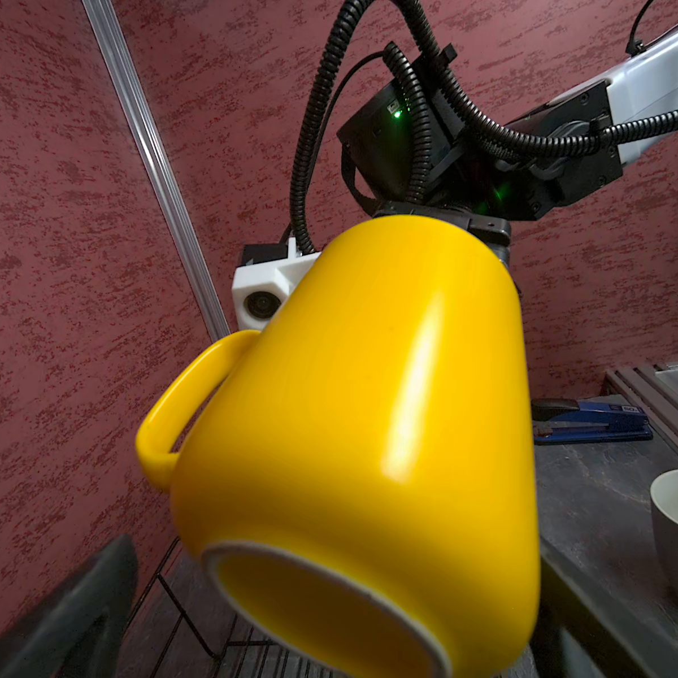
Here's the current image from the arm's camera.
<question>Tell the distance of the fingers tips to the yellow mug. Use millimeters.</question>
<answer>44</answer>
